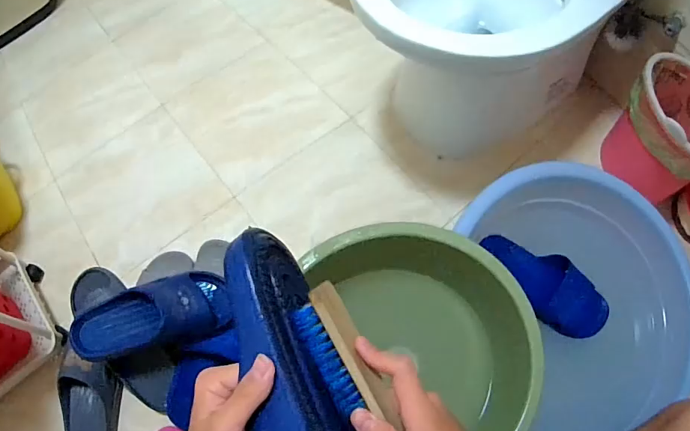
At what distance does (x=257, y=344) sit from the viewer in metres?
0.290

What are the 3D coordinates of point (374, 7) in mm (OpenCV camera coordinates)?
(45, -276, 569)

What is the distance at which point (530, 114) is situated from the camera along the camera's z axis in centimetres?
99.3

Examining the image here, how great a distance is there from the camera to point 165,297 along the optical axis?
0.600m

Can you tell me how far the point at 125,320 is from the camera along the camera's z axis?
0.579m

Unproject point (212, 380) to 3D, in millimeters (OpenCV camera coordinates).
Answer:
(-90, 115, 296)

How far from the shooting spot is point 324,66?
1000 millimetres

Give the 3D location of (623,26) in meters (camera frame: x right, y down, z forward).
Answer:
(0.619, -0.405, 0.809)

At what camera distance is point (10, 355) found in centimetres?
62.4

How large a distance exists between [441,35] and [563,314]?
0.463 meters

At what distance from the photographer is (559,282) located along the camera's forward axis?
2.308 feet

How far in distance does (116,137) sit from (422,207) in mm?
660

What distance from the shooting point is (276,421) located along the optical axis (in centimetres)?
28.3

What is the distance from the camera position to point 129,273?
0.767 metres
